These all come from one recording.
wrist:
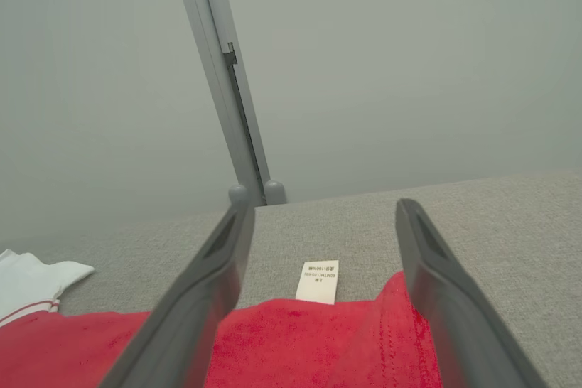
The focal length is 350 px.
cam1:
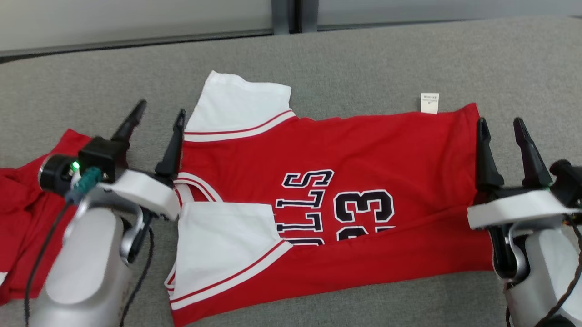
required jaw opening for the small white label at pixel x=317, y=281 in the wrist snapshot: 2.5 centimeters
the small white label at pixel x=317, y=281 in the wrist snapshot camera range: 23.1 centimeters
